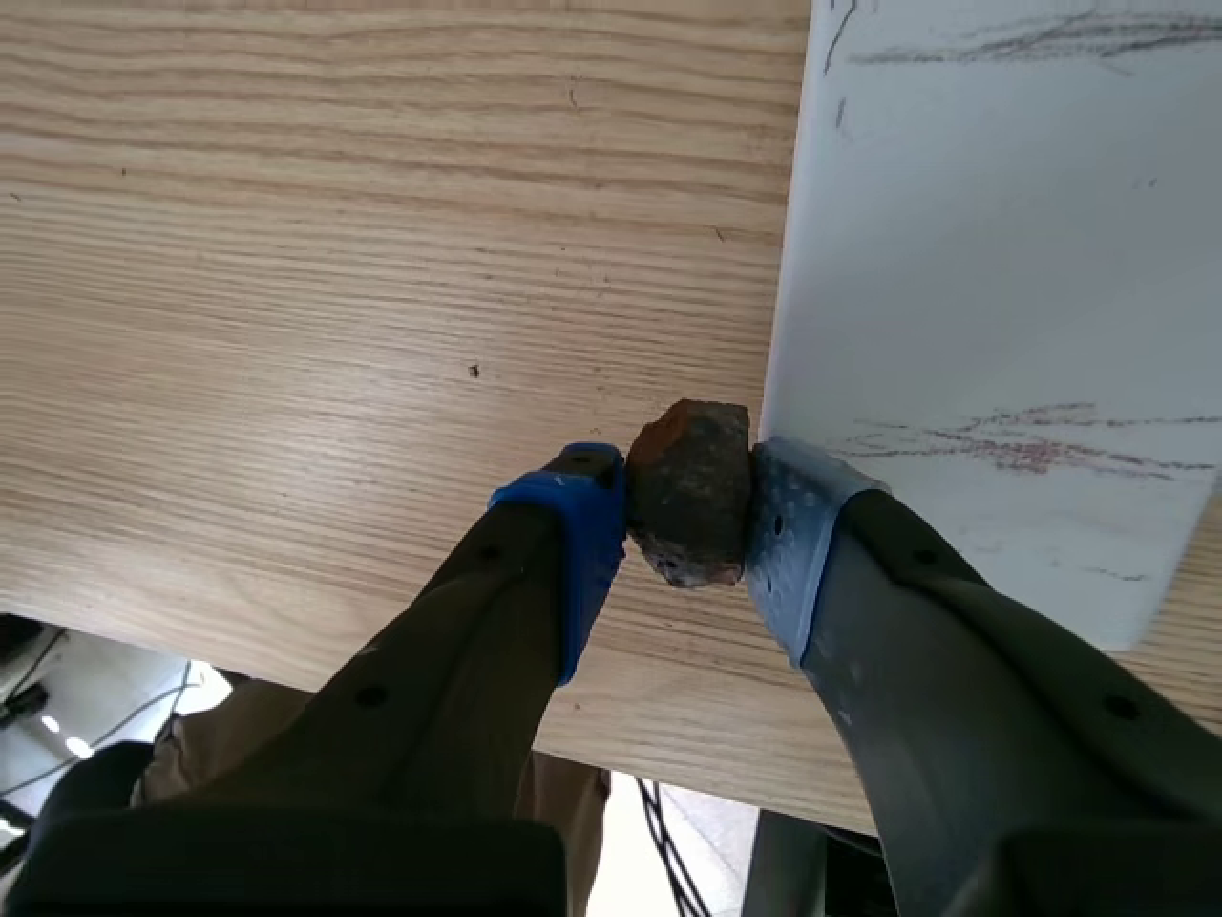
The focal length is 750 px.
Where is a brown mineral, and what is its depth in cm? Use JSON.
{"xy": [692, 476], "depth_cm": 12.4}
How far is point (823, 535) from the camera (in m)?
0.106
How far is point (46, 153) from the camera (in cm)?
14.2
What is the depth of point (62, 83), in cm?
13.5
